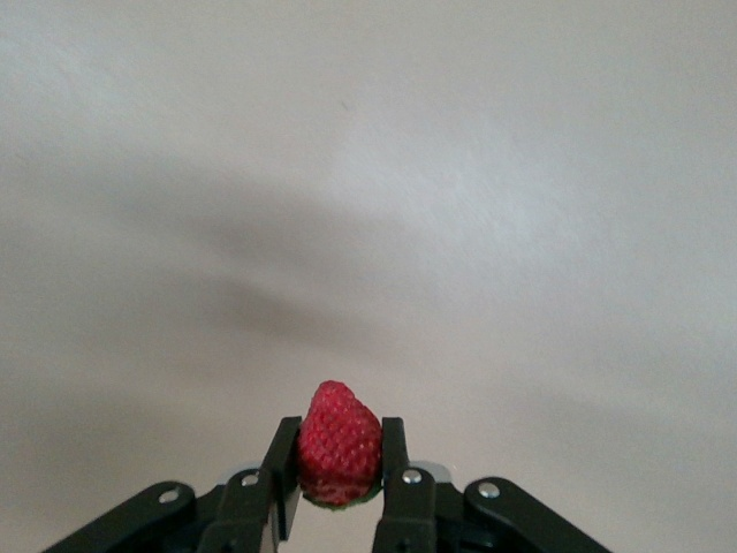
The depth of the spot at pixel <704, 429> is 34 cm.
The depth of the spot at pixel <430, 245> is 31 cm.
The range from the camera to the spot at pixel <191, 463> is 34 cm.
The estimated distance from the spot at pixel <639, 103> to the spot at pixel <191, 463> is 42 cm.
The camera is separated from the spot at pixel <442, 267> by 32 cm.
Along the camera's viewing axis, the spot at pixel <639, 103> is 30 cm out.
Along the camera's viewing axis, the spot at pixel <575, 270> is 32 cm out.
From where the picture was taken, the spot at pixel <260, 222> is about 31 cm away.
